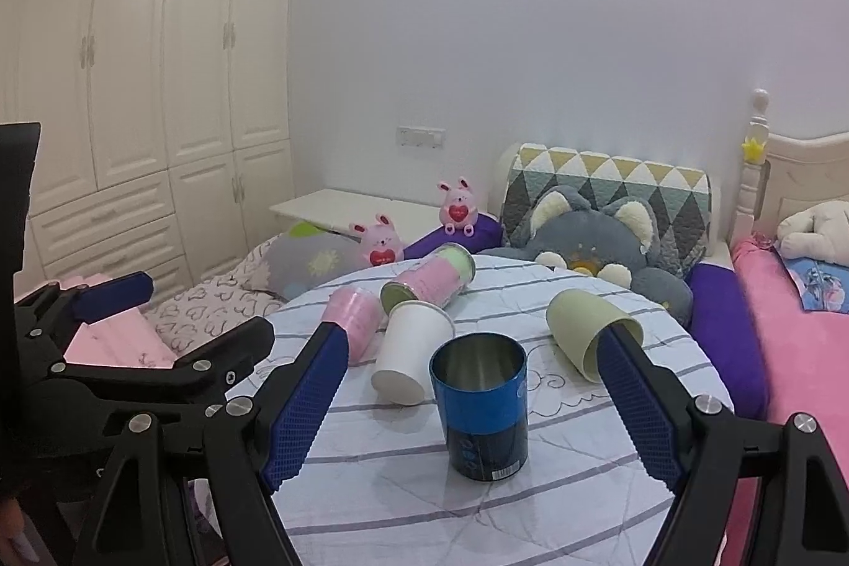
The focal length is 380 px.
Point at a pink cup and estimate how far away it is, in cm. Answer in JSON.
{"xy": [355, 309], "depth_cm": 40.5}
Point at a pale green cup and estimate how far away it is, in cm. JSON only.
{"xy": [576, 314], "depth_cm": 38.8}
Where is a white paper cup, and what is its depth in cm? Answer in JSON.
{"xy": [417, 329], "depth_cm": 36.1}
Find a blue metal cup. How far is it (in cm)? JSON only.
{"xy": [476, 371], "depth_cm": 28.1}
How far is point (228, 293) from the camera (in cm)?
127.0
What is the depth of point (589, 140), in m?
1.282
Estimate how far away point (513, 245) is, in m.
1.226
